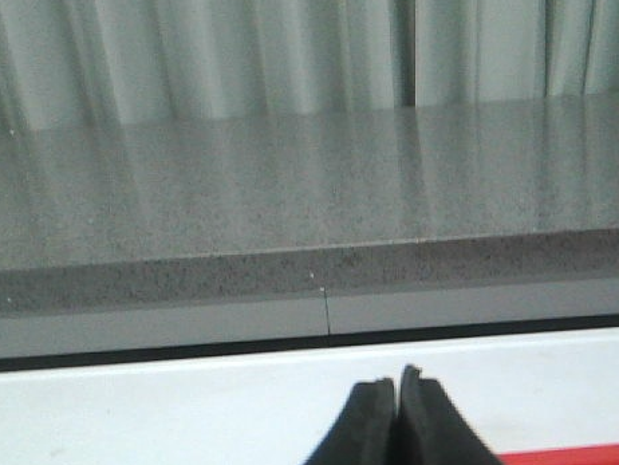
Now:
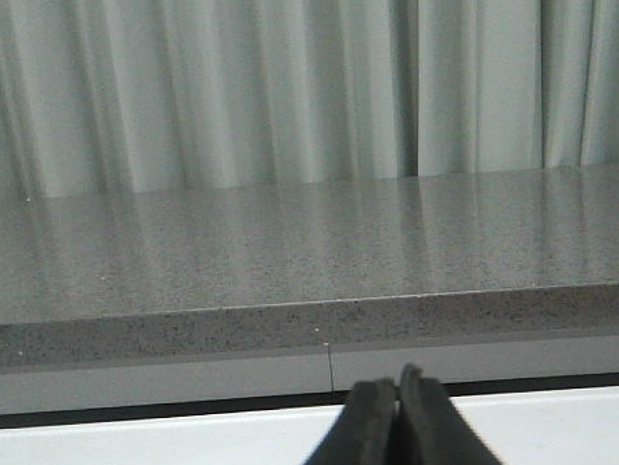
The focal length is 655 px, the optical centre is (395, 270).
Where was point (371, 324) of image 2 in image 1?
[368, 269]
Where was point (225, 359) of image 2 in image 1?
[219, 304]
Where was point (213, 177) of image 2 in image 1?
[202, 109]
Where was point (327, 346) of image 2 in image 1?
[323, 291]
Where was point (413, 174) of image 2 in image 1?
[410, 104]
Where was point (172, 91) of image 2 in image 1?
[155, 16]
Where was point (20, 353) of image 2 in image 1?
[9, 299]
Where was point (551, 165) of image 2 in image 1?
[554, 94]
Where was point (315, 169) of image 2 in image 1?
[308, 99]
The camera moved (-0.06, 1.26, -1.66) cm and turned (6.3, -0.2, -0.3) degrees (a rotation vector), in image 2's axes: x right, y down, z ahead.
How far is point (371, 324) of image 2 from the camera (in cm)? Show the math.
Same point in image 1: (368, 269)
Lens distortion: small
With the camera's turn undone = (368, 269) rotated by (-6.3, 0.2, 0.3) degrees = (370, 341)
Disparity in y = 341 − 324 = 17 px
Pixels from centre = 341 − 270 = 71 px
Depth = (focal length × move down − pixels from centre × move ahead) ÷ disparity = (655 × 1.26 − 71 × (-1.66)) ÷ 17 = (825.3 − (-117.86)) ÷ 17 = 943.16 ÷ 17 = 55.5 cm
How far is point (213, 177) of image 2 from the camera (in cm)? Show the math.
Same point in image 1: (202, 109)
Lens distortion: small
With the camera's turn undone = (202, 109) rotated by (-6.3, 0.2, 0.3) degrees = (209, 183)
Disparity in y = 183 − 177 = 6 px, too small to triangulate
Estimated depth ≈ 105.2 cm
